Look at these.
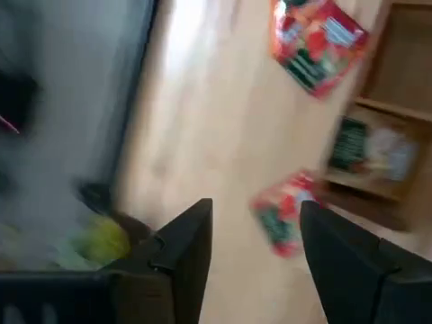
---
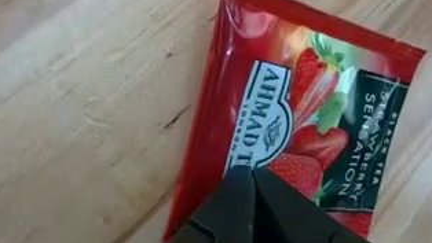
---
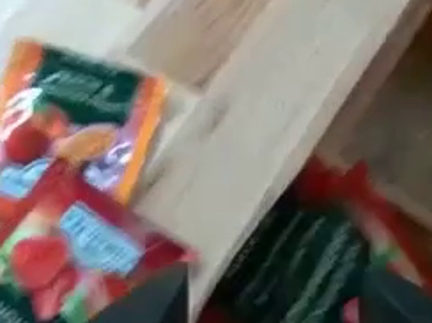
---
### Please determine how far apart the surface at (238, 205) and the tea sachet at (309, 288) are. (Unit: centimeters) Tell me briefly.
Best guess: 7.4 cm.

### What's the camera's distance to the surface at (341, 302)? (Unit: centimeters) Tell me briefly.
Maybe 15.3 cm.

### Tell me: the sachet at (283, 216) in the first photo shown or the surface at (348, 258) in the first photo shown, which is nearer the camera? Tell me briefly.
The surface at (348, 258) in the first photo shown is nearer the lens.

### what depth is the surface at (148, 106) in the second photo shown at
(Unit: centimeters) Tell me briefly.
Its depth is about 8.9 cm.

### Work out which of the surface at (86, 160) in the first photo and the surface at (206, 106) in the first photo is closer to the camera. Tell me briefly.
I'd say the surface at (206, 106) in the first photo.

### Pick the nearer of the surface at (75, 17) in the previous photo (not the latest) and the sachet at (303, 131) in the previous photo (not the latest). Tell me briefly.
The surface at (75, 17) in the previous photo (not the latest) is closer.

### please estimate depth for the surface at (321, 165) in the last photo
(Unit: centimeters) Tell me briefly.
Its depth is about 17.5 cm.

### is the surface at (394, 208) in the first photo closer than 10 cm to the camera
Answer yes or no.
No

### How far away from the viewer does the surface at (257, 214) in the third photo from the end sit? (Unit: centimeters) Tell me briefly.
Its depth is about 31.9 cm.

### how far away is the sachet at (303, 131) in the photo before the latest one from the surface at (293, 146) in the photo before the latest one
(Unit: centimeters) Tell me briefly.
Roughly 0.4 cm in a straight line.

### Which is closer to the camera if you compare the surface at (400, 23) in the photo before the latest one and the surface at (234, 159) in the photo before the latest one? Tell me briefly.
The surface at (234, 159) in the photo before the latest one is nearer the lens.

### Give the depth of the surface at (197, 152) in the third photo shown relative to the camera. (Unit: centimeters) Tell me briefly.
Somewhere near 23.2 cm.

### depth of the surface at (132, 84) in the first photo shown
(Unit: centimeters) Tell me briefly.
44.7 cm, roughly.

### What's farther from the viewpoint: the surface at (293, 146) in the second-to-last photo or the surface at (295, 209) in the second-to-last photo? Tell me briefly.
The surface at (293, 146) in the second-to-last photo lies farther out.

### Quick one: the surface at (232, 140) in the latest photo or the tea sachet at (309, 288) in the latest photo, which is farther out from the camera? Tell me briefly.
the surface at (232, 140) in the latest photo

